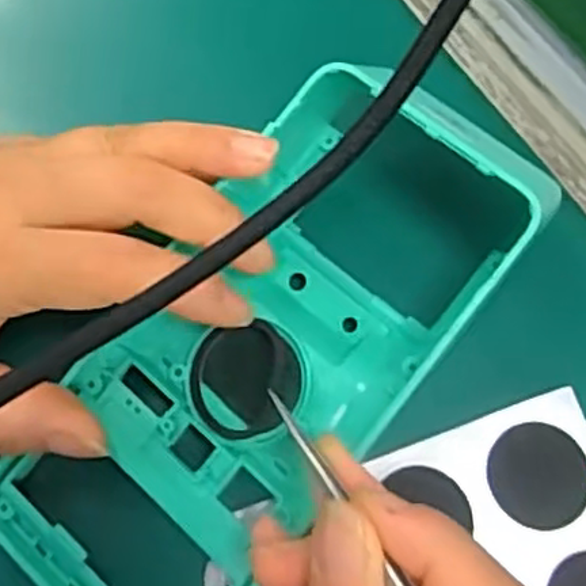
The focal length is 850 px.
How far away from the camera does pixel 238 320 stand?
0.821 ft

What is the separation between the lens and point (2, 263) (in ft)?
0.739

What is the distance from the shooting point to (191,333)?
0.268m

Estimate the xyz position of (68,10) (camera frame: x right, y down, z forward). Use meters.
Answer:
(-0.112, -0.142, 0.405)

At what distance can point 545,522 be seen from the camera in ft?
0.863

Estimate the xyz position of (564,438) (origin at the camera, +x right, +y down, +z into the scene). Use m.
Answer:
(0.081, 0.041, 0.267)

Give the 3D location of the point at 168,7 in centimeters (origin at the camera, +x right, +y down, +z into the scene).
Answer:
(-5.9, -13.7, 38.7)

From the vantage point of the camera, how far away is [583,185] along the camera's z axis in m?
0.301

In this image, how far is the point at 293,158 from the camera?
286 millimetres

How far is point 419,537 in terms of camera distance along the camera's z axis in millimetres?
193

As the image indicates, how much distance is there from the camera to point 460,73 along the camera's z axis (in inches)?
12.48

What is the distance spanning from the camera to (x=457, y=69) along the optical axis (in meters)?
0.317
